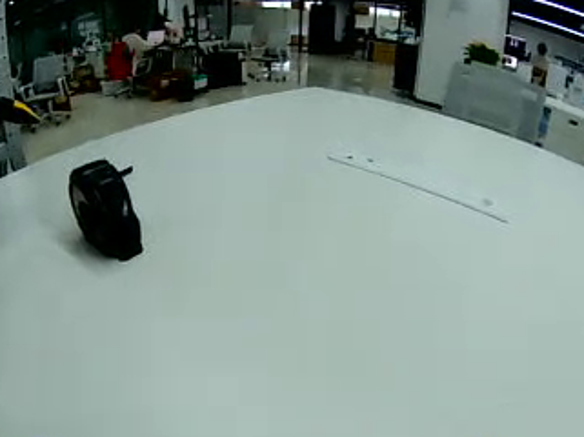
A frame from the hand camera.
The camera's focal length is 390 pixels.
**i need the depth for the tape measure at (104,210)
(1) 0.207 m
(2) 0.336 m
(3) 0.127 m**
2

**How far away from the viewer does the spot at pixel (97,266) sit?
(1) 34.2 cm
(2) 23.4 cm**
1

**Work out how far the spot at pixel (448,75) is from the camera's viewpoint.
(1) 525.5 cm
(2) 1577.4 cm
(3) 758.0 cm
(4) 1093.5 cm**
1

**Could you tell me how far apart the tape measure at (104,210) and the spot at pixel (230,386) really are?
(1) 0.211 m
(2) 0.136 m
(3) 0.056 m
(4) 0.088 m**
1

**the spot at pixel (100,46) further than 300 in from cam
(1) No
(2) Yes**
1

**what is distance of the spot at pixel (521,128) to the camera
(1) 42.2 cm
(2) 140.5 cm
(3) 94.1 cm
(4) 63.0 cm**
2

